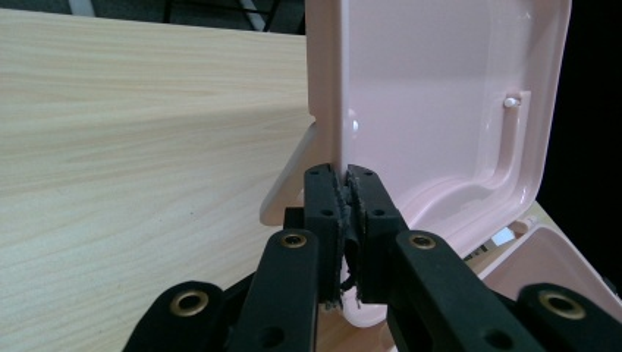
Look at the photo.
What's the spatial distance between the surface at [40, 156] and the surface at [173, 38]?
A. 0.118 m
B. 0.070 m
C. 0.200 m
Answer: C.
Is it the surface at [172, 247] or the surface at [173, 38] that's farther from the camera?
A. the surface at [172, 247]
B. the surface at [173, 38]
Answer: B.
Could you figure out which of the surface at [275, 93] and the surface at [40, 156] is farther away?
A. the surface at [40, 156]
B. the surface at [275, 93]
Answer: B.
I want to know how far the surface at [65, 107] is from the camera.
A. 0.568 m
B. 0.262 m
Answer: B.
Which is closest to the camera between the surface at [185, 63] and the surface at [74, 173]?
A. the surface at [185, 63]
B. the surface at [74, 173]
Answer: B.
Checking: how far is the surface at [172, 247] from the surface at [65, 107]?
A. 0.289 m
B. 0.151 m
Answer: B.
